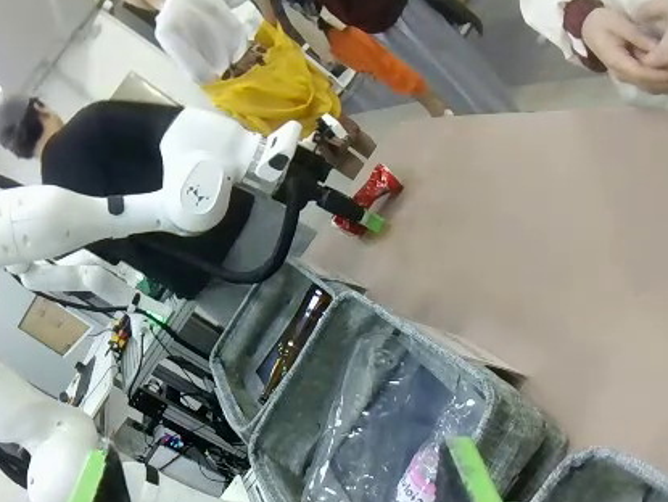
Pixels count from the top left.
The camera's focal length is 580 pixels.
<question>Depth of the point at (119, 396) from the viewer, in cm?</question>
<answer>219.4 centimetres</answer>
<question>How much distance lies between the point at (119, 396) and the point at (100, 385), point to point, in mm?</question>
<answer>142 millimetres</answer>
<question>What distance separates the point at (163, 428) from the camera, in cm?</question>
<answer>231.7 centimetres</answer>
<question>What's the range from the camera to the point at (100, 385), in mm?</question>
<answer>2271 millimetres</answer>
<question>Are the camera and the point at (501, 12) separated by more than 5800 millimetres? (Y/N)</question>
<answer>N</answer>
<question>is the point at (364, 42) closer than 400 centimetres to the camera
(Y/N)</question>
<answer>Y</answer>
